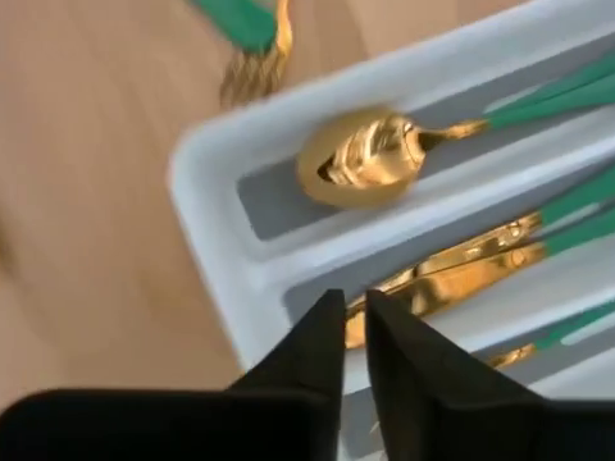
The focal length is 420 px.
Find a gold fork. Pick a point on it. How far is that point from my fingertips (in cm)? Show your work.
Where the fingertips would meet: pixel (355, 302), depth ≈ 10.9 cm
Gold fork: pixel (255, 69), depth ≈ 18.9 cm
Forward = object depth - fingertip depth = 18.9 - 10.9 = 8.0 cm
Right of the fingertips ≈ -3.8 cm
Down from the fingertips ≈ -9.3 cm
Distance = sqrt(forward^2 + right^2 + down^2) = sqrt(8.0^2 + (-3.8)^2 + (-9.3)^2) = 12.8 cm
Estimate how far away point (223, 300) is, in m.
0.152
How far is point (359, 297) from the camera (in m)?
0.197
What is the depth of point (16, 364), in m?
0.189
